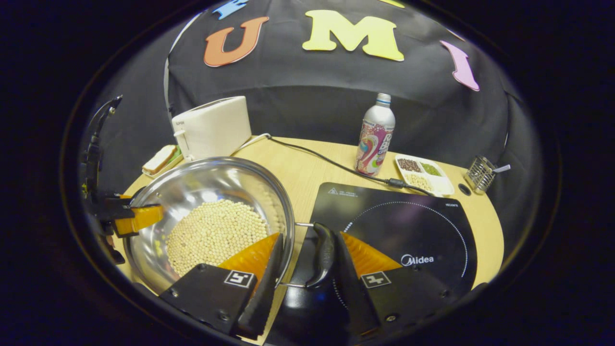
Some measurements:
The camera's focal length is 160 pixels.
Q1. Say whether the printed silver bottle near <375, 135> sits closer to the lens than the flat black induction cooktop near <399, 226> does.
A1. Nope

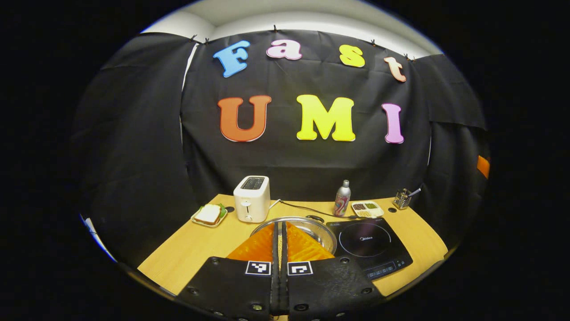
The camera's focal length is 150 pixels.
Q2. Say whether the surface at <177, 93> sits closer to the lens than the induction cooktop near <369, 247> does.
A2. Nope

